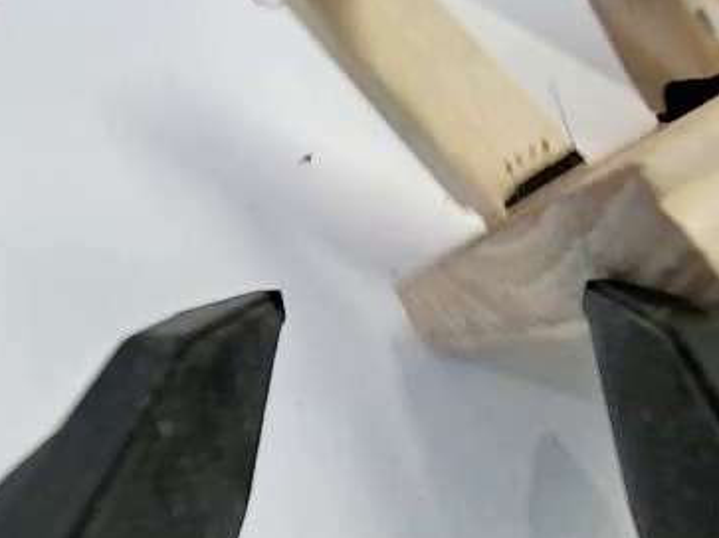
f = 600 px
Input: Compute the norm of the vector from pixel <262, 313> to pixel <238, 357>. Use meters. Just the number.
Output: 0.01
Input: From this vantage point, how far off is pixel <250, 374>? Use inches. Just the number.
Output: 4
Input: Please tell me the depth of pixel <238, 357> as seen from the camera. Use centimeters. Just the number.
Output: 9
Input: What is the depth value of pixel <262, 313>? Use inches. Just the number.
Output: 4
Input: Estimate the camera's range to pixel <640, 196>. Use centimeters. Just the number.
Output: 8
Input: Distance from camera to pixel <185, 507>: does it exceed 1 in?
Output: yes
